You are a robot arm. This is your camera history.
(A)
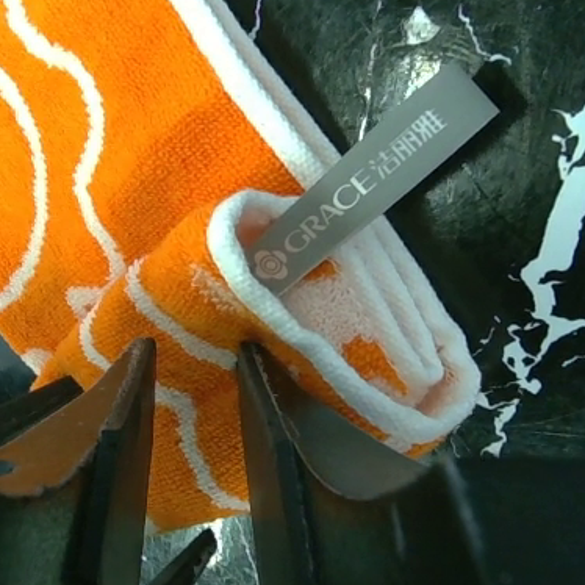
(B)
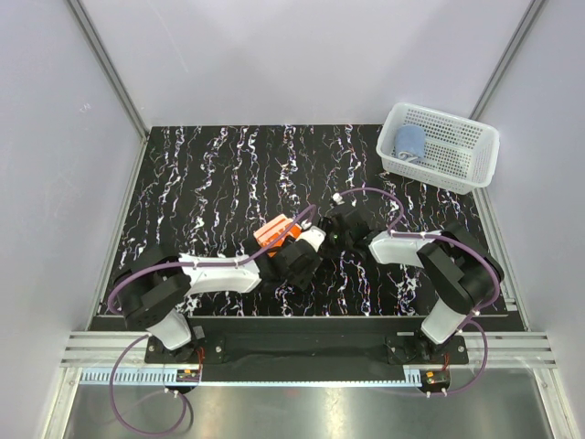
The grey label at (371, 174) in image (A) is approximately 1.3 centimetres in width.
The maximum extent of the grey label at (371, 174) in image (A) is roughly 5.4 centimetres.
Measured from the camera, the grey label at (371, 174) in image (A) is 11.6 centimetres away.
